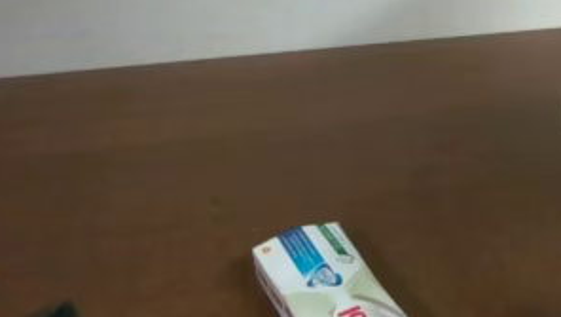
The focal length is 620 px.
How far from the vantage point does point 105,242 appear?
1.352ft

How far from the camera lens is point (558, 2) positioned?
2.002 ft

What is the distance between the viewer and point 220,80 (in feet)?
1.933

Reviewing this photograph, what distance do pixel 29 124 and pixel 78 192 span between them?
130 mm

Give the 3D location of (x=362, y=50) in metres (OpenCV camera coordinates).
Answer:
(0.085, -0.110, 0.619)

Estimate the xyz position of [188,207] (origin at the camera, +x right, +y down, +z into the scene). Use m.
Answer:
(-0.059, 0.032, 0.432)

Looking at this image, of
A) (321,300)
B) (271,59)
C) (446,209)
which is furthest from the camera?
(271,59)

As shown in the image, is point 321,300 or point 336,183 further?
point 336,183

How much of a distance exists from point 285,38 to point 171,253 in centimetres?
30.2

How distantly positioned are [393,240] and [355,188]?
0.059 meters

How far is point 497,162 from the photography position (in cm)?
43.0

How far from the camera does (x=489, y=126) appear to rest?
473 millimetres

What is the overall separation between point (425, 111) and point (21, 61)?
39.3cm

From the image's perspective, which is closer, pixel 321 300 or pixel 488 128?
pixel 321 300

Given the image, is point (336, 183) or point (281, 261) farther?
point (336, 183)

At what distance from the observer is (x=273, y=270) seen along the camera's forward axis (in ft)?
1.067

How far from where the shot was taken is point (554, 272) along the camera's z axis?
335 millimetres

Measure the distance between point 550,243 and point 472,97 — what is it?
0.192m

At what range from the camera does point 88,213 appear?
440mm

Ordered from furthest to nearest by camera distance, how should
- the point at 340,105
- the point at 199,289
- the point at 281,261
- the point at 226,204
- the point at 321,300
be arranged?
the point at 340,105
the point at 226,204
the point at 199,289
the point at 281,261
the point at 321,300

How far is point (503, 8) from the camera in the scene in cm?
61.3

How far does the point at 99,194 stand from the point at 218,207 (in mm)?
89

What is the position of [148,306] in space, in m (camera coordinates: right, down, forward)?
(-0.069, 0.080, 0.359)
